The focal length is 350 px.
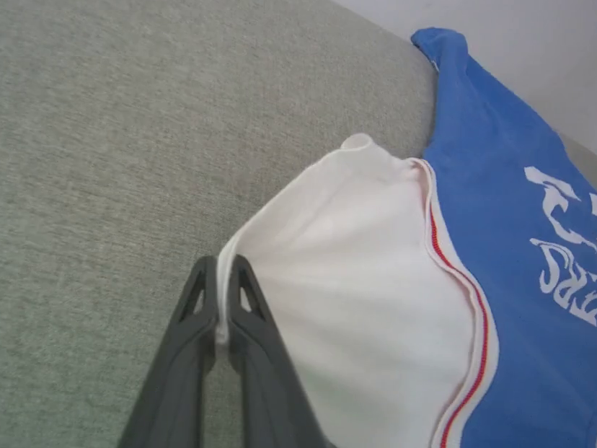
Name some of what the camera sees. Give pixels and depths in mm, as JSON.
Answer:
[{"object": "garment", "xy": [539, 339], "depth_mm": 225}]

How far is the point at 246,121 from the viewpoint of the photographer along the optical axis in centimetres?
18.7

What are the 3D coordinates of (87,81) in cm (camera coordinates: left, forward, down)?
(9.7, 14.9, -6.6)

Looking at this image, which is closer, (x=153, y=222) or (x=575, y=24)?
(x=153, y=222)

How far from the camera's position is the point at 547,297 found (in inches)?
9.69

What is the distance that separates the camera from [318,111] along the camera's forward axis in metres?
0.22

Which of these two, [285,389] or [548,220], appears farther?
[548,220]

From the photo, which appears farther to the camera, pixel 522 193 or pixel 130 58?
pixel 522 193

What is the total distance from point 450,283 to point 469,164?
10.2 cm

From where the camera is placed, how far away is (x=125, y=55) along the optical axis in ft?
0.54

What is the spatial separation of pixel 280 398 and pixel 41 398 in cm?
9.5

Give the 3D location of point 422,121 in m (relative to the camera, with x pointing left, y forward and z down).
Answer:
(-0.090, 0.280, -0.076)

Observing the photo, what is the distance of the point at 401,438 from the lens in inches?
6.22

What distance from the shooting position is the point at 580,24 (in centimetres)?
48.8

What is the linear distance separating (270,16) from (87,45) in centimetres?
13.8

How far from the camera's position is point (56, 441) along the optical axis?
0.340 feet

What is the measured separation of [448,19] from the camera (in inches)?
19.10

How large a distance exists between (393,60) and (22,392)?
0.33 meters
